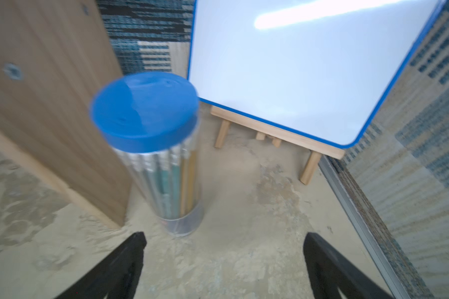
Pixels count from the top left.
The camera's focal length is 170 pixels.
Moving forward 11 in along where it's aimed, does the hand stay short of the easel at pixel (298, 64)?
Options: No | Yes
No
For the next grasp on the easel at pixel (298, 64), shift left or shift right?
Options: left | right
right
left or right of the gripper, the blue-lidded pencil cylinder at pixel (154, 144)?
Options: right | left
left
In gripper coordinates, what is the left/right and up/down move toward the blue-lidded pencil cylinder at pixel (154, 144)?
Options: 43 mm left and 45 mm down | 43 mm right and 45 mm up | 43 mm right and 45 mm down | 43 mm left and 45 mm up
43 mm left and 45 mm up
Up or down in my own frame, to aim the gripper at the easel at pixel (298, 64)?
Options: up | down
up
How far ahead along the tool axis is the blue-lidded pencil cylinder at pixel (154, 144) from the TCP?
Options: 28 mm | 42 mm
28 mm
